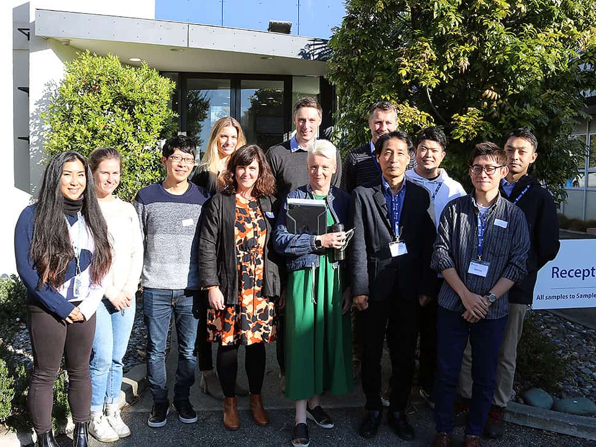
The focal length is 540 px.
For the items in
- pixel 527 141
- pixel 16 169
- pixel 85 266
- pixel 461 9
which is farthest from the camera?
pixel 16 169

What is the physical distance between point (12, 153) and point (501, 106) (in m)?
6.24

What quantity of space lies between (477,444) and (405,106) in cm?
388

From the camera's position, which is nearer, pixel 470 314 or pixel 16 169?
pixel 470 314

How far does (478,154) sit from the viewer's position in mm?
3540

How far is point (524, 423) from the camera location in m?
4.10

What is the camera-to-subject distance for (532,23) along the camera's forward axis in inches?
248

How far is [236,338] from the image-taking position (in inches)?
146

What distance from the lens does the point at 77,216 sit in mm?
3282

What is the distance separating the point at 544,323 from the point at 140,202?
5422mm

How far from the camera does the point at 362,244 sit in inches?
142

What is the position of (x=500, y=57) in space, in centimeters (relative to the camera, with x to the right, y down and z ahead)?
(215, -176, 586)

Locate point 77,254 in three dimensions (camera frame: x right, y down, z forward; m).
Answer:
(-1.33, 0.19, 3.23)

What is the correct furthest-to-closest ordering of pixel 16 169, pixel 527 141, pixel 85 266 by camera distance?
pixel 16 169
pixel 527 141
pixel 85 266

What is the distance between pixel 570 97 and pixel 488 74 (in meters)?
1.03

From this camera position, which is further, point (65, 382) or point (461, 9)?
point (461, 9)

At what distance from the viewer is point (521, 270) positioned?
3.47 metres

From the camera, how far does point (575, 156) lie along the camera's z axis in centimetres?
677

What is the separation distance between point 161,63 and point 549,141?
21.1 ft

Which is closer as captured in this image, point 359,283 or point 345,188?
point 359,283

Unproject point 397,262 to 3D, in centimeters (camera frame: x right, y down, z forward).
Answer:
(65, 26, 362)

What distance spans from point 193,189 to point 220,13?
5.91m

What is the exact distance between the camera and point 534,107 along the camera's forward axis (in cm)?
619
